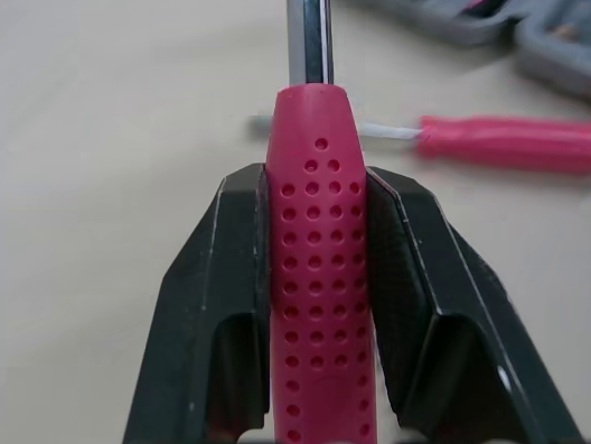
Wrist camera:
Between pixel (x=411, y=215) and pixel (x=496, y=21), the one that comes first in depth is pixel (x=411, y=215).
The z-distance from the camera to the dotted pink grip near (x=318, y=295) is 8 cm.
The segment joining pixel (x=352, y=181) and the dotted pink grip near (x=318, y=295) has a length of 2 cm.
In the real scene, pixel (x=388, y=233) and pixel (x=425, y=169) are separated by 15 cm, point to point.
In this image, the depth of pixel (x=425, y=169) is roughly 21 cm.
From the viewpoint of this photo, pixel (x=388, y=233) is 7 cm away.
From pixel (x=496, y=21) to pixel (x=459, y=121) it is 7 cm.
